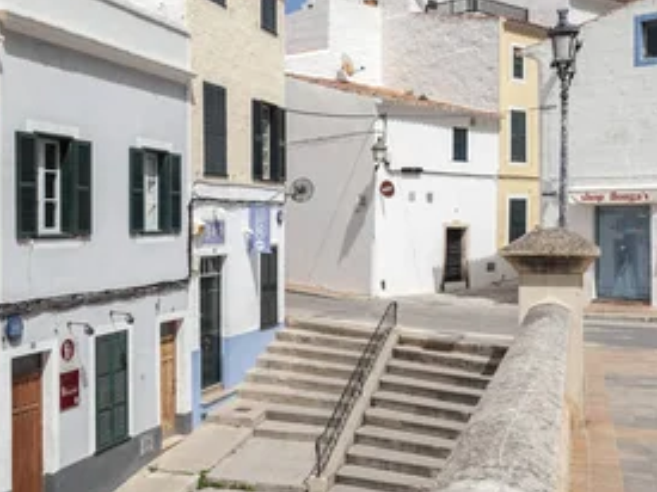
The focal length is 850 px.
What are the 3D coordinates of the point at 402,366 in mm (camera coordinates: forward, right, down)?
(16307, 1394, 2288)

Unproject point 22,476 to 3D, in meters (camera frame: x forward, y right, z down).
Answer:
(11.55, -4.20, 3.16)

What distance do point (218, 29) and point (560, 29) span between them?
24.9 feet

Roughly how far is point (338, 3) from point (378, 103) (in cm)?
914

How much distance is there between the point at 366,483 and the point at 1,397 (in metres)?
5.69

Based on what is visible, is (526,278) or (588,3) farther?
(588,3)

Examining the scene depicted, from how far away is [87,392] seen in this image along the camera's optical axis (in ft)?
41.5

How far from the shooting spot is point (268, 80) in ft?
62.4

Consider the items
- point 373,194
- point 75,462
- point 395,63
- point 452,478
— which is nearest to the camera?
point 452,478

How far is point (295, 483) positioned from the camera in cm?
1345

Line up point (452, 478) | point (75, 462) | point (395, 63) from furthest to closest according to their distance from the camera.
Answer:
1. point (395, 63)
2. point (75, 462)
3. point (452, 478)

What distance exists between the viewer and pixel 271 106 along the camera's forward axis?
1915 cm

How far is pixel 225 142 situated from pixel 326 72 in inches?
642

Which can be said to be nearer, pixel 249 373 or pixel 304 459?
pixel 304 459

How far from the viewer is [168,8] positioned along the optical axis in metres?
15.8

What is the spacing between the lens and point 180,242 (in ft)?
50.5

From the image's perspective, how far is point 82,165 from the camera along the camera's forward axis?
40.4 ft

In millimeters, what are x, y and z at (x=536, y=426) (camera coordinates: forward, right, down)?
(4509, 1079, 939)

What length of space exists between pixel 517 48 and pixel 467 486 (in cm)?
3031

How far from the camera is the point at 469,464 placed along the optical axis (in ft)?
12.2

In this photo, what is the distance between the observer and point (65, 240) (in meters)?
12.0

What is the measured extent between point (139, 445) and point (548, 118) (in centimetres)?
1856
